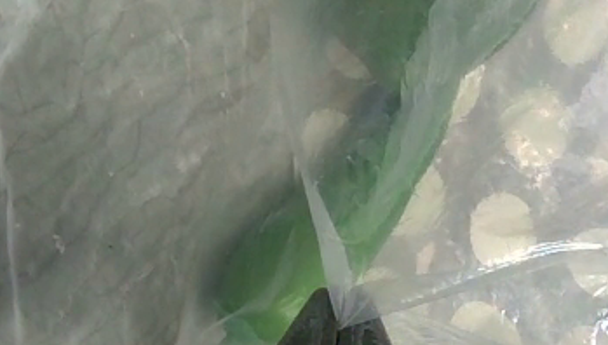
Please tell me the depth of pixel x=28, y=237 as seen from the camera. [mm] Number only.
169

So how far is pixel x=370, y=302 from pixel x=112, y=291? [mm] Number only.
78

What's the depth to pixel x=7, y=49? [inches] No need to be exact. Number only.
6

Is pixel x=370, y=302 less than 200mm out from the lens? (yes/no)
Yes

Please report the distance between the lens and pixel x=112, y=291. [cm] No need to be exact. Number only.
19

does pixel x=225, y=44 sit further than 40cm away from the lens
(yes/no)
No

